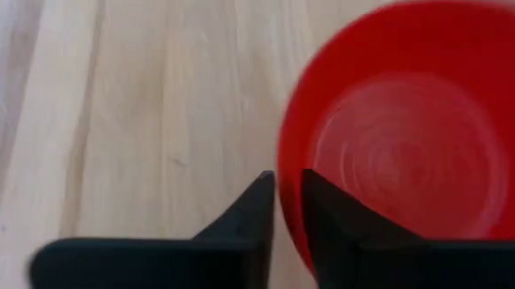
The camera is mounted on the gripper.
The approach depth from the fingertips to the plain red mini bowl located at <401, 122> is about 2.3 cm.
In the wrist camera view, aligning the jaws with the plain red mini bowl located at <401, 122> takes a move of 5.3 cm to the right and 1.6 cm up.
